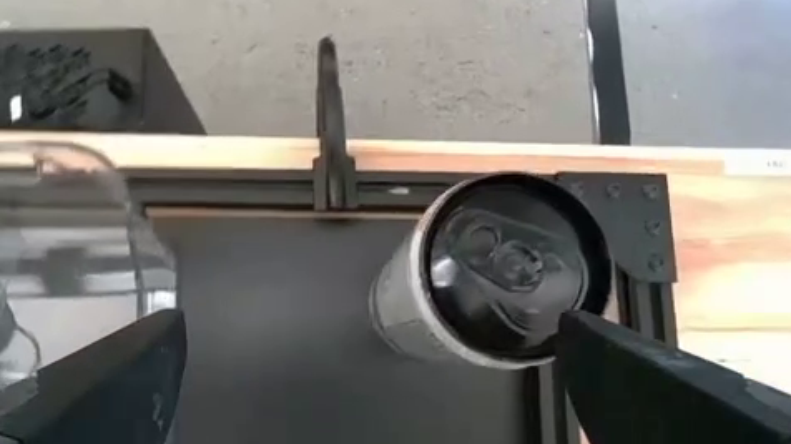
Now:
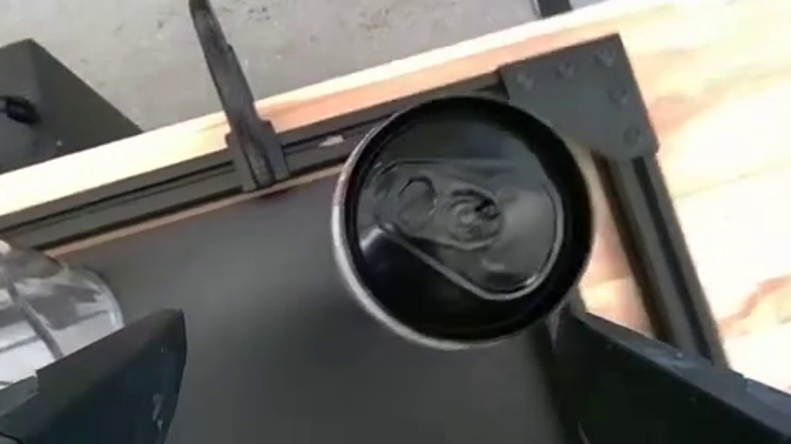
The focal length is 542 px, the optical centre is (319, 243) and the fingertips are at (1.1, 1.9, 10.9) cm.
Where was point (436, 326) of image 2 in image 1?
[473, 342]
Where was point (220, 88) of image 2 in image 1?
[324, 120]
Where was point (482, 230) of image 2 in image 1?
[525, 279]
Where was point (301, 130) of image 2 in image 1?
[378, 174]
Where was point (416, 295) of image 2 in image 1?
[463, 315]
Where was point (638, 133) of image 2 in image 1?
[662, 263]
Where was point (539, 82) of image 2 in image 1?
[588, 194]
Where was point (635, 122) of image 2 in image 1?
[661, 252]
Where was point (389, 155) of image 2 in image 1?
[470, 204]
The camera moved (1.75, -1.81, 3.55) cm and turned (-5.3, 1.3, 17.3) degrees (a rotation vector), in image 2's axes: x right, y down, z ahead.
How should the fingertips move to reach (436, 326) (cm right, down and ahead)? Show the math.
Same point in image 1: (473, 342)
Lens distortion: small
Corrected for the turn = (473, 342) rotated by (5.3, -1.3, -17.3) degrees = (473, 244)
Parallax in y = 244 - 326 = -82 px
Pixels from centre = 244 - 243 = 1 px
Depth = (focal length × move down - pixels from centre × move ahead) / parallax = (542 × (-1.81) - 1 × 3.55) / (-82) = (-981.02 - 3.55) / (-82) = -984.57 / (-82) = 12.0 cm
Right of the camera = (x - centre x) × depth / focal length = (436 - 319) × 12.0 / 542 = 2.6 cm
Down from the camera = (y - centre y) × depth / focal length = (326 - 243) × 12.0 / 542 = 1.8 cm
Offset = (right, down, depth) - fingertips = (2.6, 1.8, 12.0) - (1.1, 1.9, 10.9) = (1.5, -0.1, 1.1) cm
Between the fingers? maybe
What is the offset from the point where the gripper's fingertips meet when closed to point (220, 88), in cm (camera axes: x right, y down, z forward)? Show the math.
Same point in image 1: (324, 120)
Lens distortion: small
Corrected for the turn = (324, 120) rotated by (5.3, -1.3, -17.3) degrees = (266, 73)
Parallax in x = 266 - 220 = 46 px
Pixels from centre = 266 - 319 = -53 px
Depth = (focal length × move right - pixels from centre × move ahead) / parallax = (542 × 1.75 - (-53) × 3.55) / 46 = (948.5 - (-188.15)) / 46 = 1136.65 / 46 = 24.7 cm
Right of the camera = (x - centre x) × depth / focal length = (220 - 319) × 24.7 / 542 = -4.5 cm
Down from the camera = (y - centre y) × depth / focal length = (88 - 243) × 24.7 / 542 = -7.1 cm
Offset = (right, down, depth) - fingertips = (-4.5, -7.1, 24.7) - (1.1, 1.9, 10.9) = (-5.6, -9.0, 13.8) cm
Between the fingers? no
